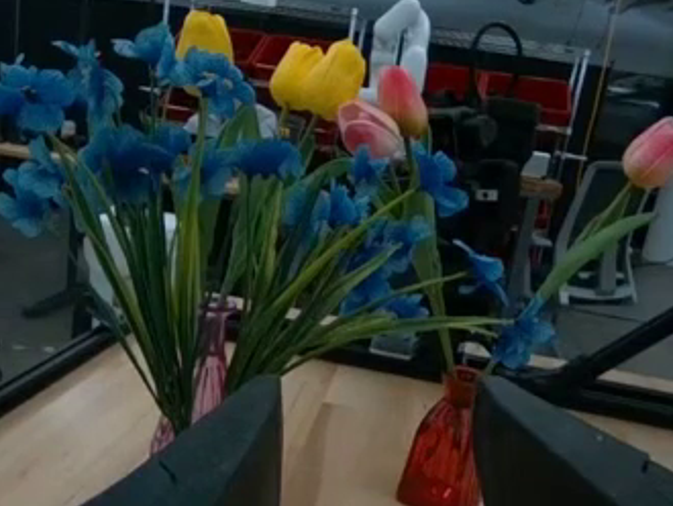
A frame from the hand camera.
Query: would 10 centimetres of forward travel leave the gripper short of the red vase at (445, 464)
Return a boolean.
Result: true
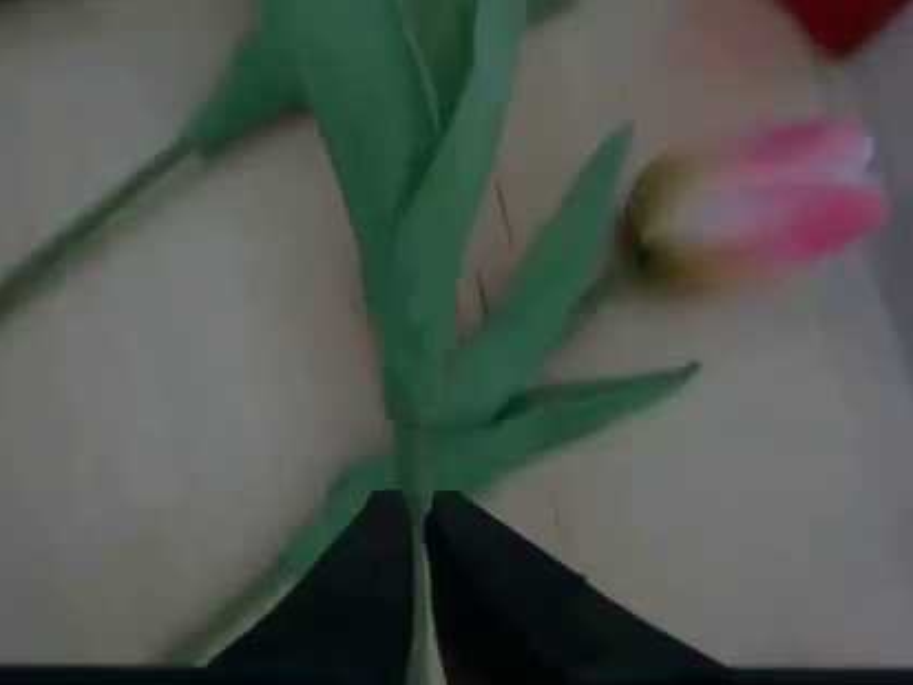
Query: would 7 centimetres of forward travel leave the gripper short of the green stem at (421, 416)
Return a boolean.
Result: false
